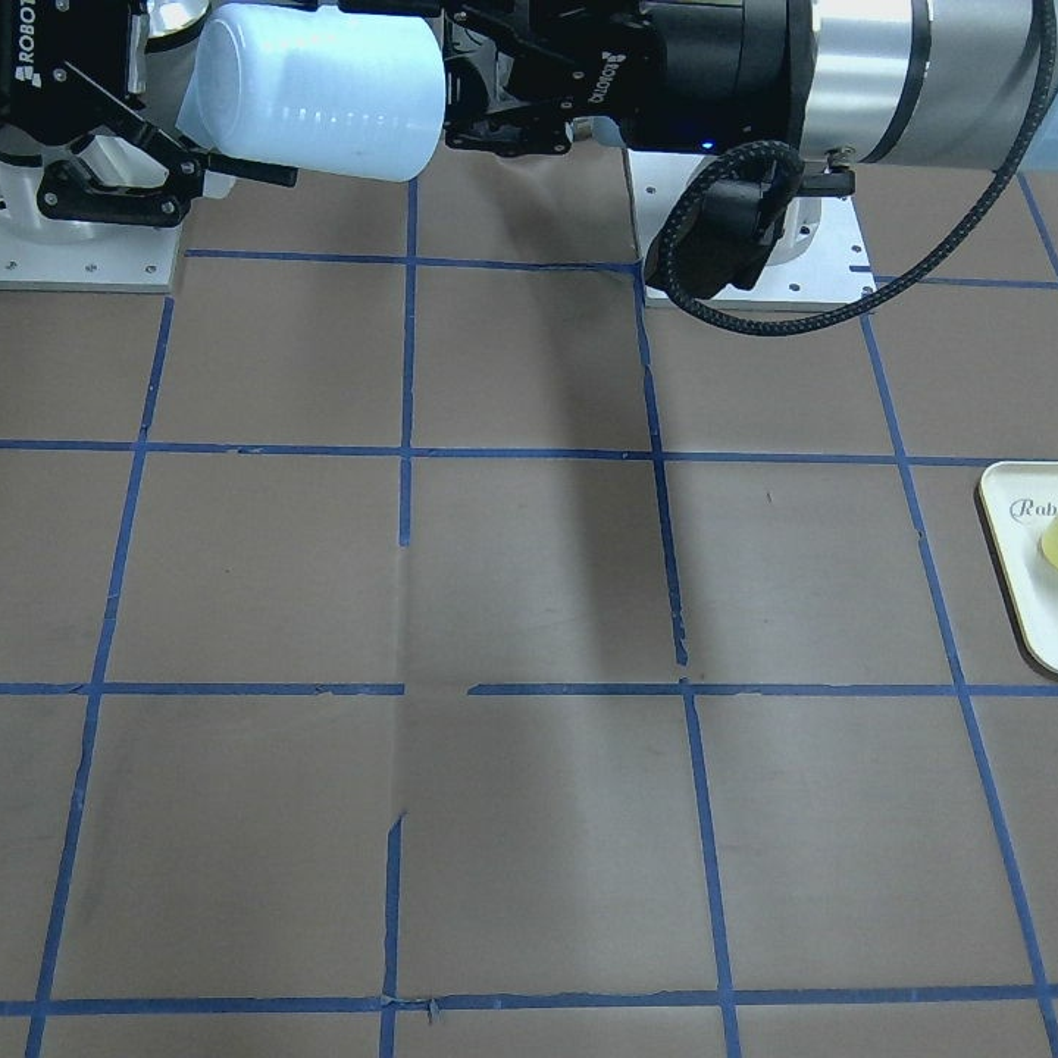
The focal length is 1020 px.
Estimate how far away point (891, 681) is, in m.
0.87
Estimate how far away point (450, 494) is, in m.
0.95
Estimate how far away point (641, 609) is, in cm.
90.1
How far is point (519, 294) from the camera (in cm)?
107.6
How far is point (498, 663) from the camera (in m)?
0.87
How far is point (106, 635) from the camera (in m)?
0.87
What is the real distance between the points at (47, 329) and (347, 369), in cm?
30.4
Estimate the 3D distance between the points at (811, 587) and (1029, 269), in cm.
50.6
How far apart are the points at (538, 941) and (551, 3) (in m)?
0.62
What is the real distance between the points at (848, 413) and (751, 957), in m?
0.53
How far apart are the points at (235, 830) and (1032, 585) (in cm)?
72.2
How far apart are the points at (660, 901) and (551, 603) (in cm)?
26.1
